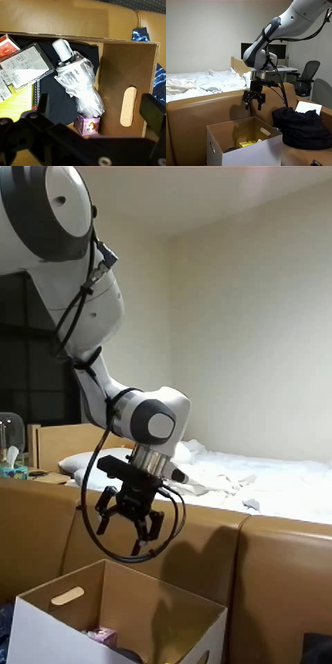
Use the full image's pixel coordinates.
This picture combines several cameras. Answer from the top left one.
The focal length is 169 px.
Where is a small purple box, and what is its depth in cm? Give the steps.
Pixel: (87, 125)
Opposite edges: (74, 124), (98, 127)
Size in pixels = sqrt((98 - 74)^2 + (127 - 124)^2) = 24 px
True size: about 8.1 cm
Depth = focal length * true size / size in pixels = 169 * 8.1 / 24 = 57.0 cm
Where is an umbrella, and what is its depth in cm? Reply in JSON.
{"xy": [79, 85], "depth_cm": 50.2}
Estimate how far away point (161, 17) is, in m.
0.70
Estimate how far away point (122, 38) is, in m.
0.66
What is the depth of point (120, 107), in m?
0.46
